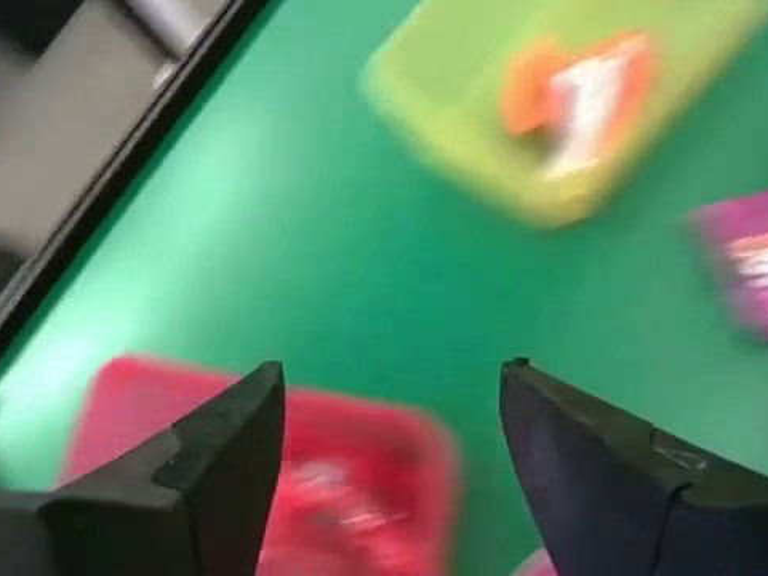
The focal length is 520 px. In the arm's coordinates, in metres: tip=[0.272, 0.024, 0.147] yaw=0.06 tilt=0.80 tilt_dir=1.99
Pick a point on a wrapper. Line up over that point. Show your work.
Wrapper: at (328, 487)
Spot straight below the gripper: (483, 450)
Offset right in the picture: about -0.066 m
Offset up in the picture: about -0.016 m
Picture right, in the arm's axes = (cos(yaw), sin(yaw)) = (cos(0.06), sin(0.06)) = (0.998, 0.060)
Picture up, in the arm's axes = (-sin(yaw), cos(yaw)) = (-0.060, 0.998)
Move = offset right * picture right + offset up * picture up = -0.066 * (0.998, 0.060) + (-0.016) * (-0.060, 0.998) = (-0.065, -0.020) m
Goal = tip + move = (0.272, 0.024) + (-0.065, -0.020) = (0.207, 0.004) m
Length of the move = sqrt((-0.065)^2 + (-0.020)^2) = 0.068 m
Lined up to begin with (within 0.02 m)? 0.068 >= 0.02, so no
